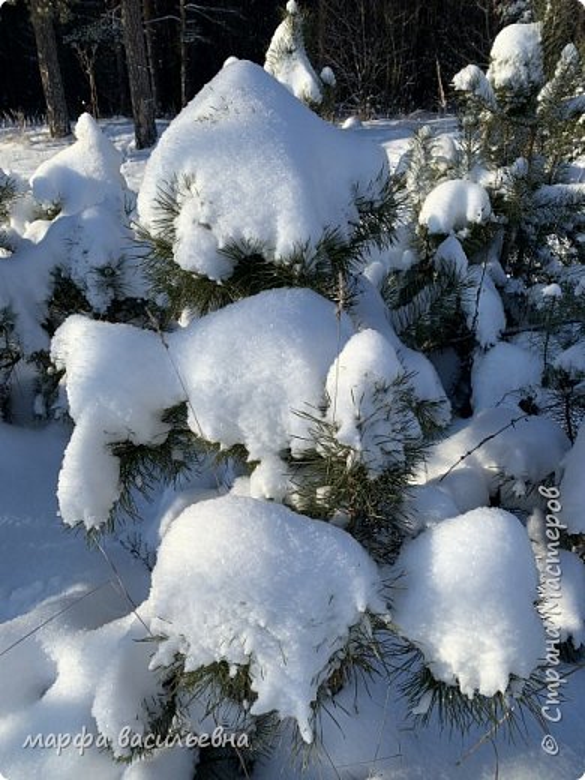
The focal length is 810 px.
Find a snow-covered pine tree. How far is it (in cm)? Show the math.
Position in the image: (255, 404)
Endpoints: (249, 728), (261, 74)
Span in the image = √((261 − 249)² + (728 − 74)²) = 654 px
Physical span ≈ 100.0 cm
Depth = focal length × physical span ÷ span in the image = 810 × 100.0 ÷ 654 = 123.9 cm
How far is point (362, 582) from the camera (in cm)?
108.2
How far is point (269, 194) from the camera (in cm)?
123.0
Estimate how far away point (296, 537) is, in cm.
111.9
